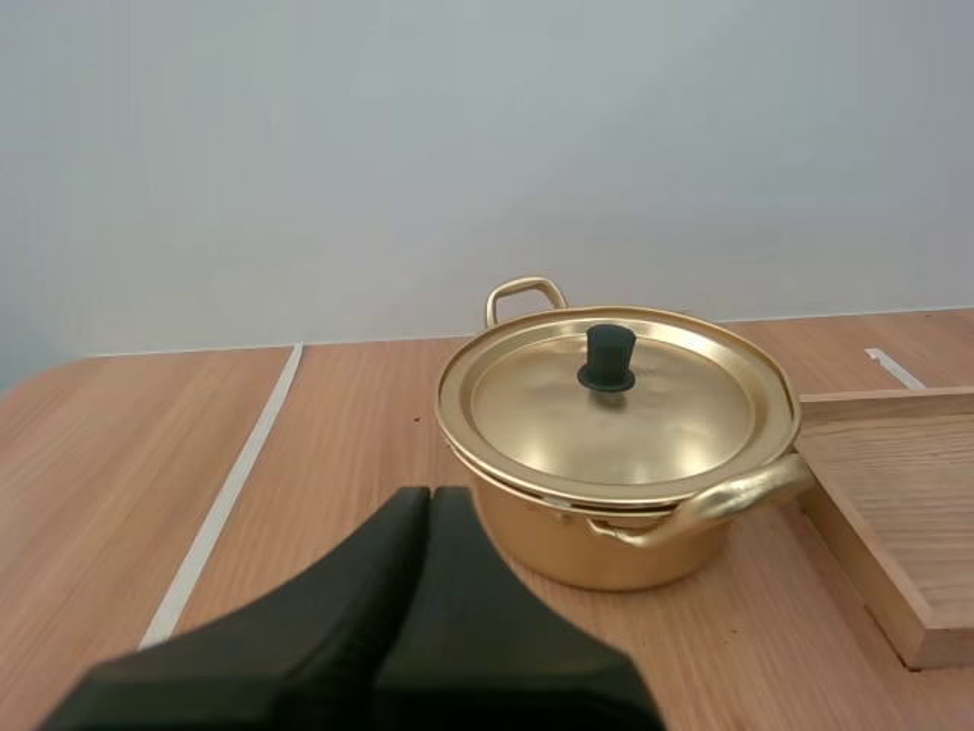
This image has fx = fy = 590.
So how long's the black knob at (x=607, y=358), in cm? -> I'd guess 3.3 centimeters.
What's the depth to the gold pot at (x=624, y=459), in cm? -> The depth is 24.4 centimeters.
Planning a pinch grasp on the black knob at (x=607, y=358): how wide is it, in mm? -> Something like 20 millimeters.
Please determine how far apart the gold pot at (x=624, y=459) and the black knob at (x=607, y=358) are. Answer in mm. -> Best guess: 51 millimeters.
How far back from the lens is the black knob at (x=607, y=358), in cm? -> 27.3 centimeters from the camera.
